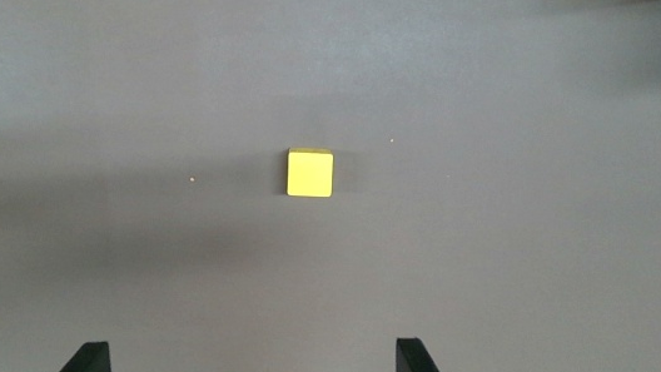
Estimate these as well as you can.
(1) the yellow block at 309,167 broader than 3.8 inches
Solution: no
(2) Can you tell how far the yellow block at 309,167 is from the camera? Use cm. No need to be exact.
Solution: 54 centimetres
